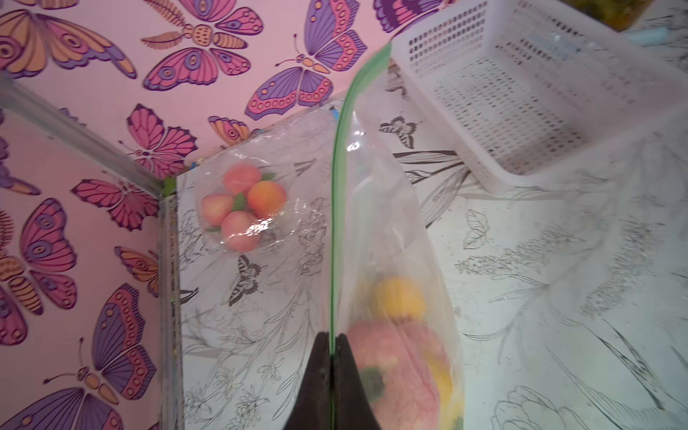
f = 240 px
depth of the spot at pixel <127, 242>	50 cm.
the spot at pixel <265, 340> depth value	40 cm.
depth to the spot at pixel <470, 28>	48 cm.
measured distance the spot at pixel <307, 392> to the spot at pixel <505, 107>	57 cm.
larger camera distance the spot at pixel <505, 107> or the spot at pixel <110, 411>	The spot at pixel <505, 107>.
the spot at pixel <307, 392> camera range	7 cm.
